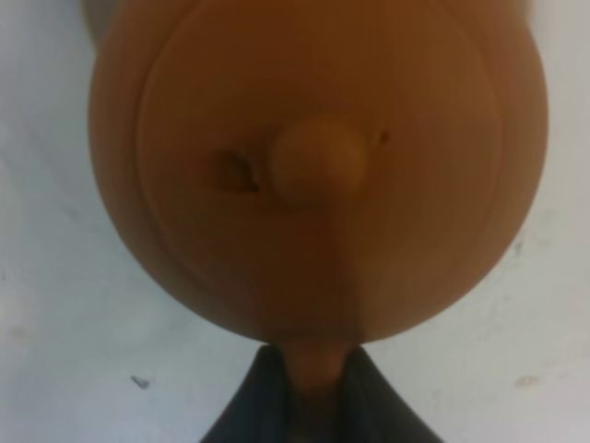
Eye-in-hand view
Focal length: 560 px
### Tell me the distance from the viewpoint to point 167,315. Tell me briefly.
The range from the camera to point 167,315 is 19.0 cm.

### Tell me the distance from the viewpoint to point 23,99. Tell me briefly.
The range from the camera to point 23,99 is 15.5 cm.

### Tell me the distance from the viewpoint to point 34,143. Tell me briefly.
The range from the camera to point 34,143 is 16.1 cm.

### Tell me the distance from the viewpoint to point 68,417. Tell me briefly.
The range from the camera to point 68,417 is 21.7 cm.

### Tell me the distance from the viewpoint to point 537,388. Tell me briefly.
The range from the camera to point 537,388 is 19.5 cm.

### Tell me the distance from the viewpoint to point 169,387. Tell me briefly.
The range from the camera to point 169,387 is 20.7 cm.

